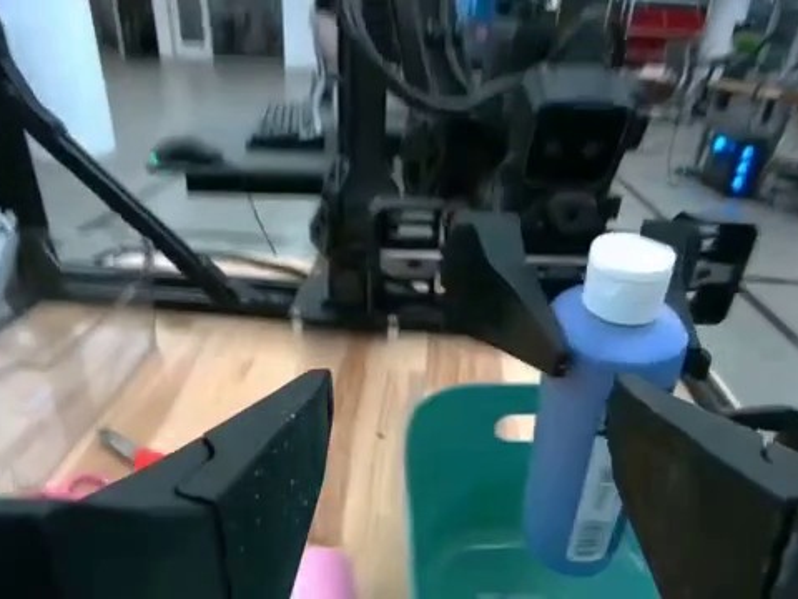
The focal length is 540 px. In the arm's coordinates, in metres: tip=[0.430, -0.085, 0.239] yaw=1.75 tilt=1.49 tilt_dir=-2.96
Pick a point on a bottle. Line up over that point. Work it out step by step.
Bottle: pixel (625, 333)
Going straight down, the gripper lands: below the picture
Offset right in the picture: about 0.064 m
Offset up in the picture: about 0.073 m
Picture right, in the arm's axes = (cos(yaw), sin(yaw)) = (cos(1.75), sin(1.75)) = (-0.178, 0.984)
Picture up, in the arm's axes = (-sin(yaw), cos(yaw)) = (-0.984, -0.178)
Move = offset right * picture right + offset up * picture up = 0.064 * (-0.178, 0.984) + 0.073 * (-0.984, -0.178) = (-0.083, 0.050) m
Target = tip + move = (0.430, -0.085) + (-0.083, 0.050) = (0.347, -0.035) m
Length of the move = sqrt((-0.083)^2 + 0.050^2) = 0.097 m
Lined up to begin with (within 0.02 m)? 0.097 >= 0.02, so no
